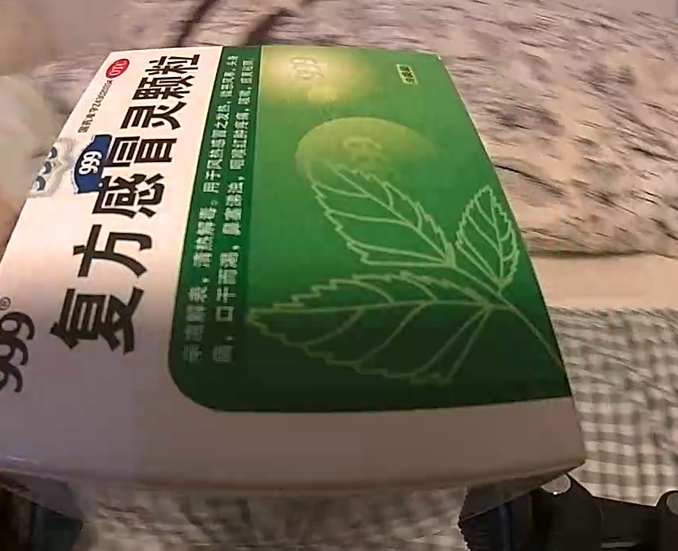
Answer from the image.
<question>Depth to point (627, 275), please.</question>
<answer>~0.532 m</answer>
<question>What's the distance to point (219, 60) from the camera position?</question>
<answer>~0.109 m</answer>
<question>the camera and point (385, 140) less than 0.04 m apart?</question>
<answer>No</answer>
